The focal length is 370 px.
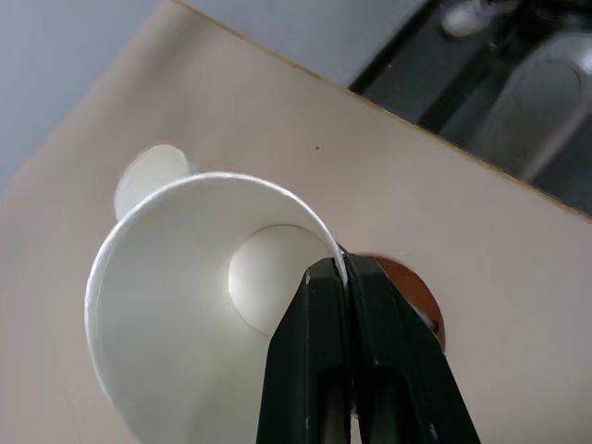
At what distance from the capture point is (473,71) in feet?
3.11

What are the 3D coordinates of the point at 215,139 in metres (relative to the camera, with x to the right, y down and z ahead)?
(-0.080, -0.084, 0.361)

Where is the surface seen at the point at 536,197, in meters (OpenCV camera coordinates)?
(0.155, -0.017, 0.233)

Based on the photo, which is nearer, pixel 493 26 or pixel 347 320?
pixel 347 320

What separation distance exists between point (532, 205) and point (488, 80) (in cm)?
84.2

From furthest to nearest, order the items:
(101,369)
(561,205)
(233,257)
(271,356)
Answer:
(561,205), (233,257), (101,369), (271,356)

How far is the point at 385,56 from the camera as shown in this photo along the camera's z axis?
974mm

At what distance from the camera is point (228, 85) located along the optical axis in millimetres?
375

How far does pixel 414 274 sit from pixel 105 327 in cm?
19.7

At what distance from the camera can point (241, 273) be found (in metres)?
0.16

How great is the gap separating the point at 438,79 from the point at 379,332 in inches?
42.31

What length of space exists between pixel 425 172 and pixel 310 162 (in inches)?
3.66

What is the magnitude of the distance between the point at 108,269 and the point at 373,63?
37.81 inches

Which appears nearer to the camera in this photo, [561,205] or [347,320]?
[347,320]

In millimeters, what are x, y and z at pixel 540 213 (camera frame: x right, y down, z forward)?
(155, -7, 230)

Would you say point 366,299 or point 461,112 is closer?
point 366,299

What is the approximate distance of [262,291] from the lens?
155 millimetres

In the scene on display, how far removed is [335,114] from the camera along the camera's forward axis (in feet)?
1.01

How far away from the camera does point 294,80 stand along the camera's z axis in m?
0.34

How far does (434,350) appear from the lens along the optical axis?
6.3cm

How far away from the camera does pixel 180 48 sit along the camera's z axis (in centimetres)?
43.2

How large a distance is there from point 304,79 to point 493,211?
0.651ft

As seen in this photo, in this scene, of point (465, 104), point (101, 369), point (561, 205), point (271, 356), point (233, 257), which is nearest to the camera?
point (271, 356)
